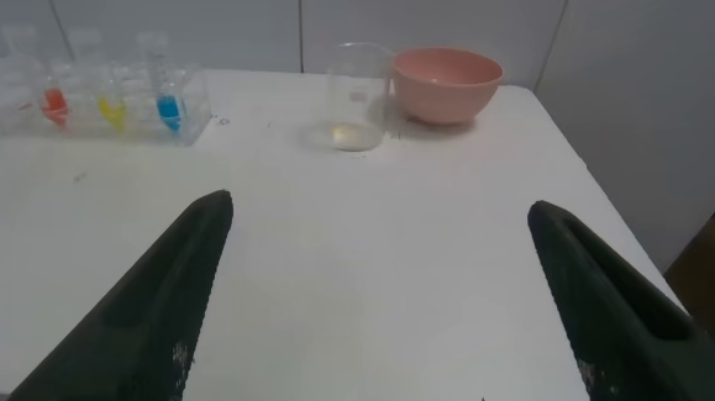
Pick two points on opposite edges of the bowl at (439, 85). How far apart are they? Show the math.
Physical size ≈ 12.6 cm
Edges: (394, 85), (497, 85)
Size in the image = 497 - 394 = 103 px
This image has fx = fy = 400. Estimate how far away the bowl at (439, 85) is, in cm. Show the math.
Distance from the camera = focal length * physical size / size in the image = 400 * 12.6 / 103 = 48.9 cm
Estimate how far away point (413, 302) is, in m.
0.32
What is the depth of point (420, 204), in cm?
42.1
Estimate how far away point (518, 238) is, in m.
0.39
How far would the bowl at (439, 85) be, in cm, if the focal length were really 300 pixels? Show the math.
Distance from the camera = focal length * physical size / size in the image = 300 * 12.6 / 103 = 36.7 cm
